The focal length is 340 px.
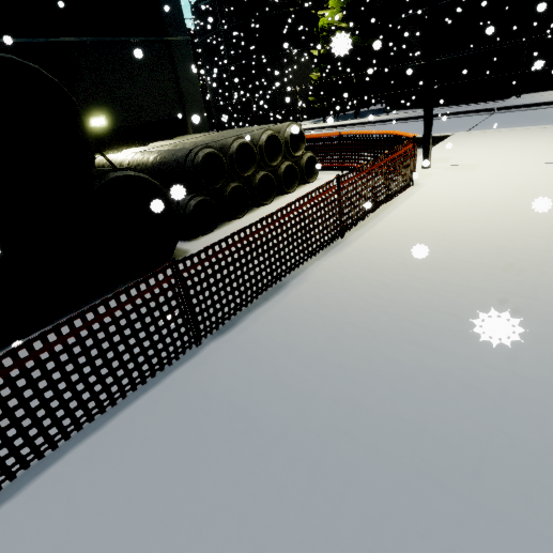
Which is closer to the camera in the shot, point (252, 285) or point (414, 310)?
point (414, 310)

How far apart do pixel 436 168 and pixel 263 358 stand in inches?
320

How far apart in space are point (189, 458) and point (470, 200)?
21.9 ft

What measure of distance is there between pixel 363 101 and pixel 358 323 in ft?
100

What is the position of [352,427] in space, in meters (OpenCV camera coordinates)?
(0.59, 1.18, 2.72)

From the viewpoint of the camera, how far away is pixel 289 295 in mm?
4604

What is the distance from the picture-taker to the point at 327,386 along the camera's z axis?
123 inches

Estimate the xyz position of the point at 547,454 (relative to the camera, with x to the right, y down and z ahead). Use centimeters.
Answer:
(178, 117, 234)

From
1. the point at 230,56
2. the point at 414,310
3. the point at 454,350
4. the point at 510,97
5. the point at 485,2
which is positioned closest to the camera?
the point at 454,350

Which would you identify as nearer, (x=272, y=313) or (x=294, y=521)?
(x=294, y=521)

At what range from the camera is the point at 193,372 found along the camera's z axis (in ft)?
11.6

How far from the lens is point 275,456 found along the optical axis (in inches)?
102

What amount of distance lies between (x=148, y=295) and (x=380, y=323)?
371 centimetres

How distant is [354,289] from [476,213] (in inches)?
128

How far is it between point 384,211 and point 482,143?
6.65m

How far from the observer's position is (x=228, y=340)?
12.9 feet

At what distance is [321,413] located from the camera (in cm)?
287

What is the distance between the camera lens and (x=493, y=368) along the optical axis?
9.98ft

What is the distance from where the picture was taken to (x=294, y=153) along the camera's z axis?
33.4 feet

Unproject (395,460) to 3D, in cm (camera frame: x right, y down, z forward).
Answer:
(83, 129, 245)

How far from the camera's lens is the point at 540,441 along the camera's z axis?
242 cm

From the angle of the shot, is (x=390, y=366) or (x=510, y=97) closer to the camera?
(x=390, y=366)

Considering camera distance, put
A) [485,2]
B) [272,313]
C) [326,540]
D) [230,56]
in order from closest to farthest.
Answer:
1. [326,540]
2. [272,313]
3. [485,2]
4. [230,56]
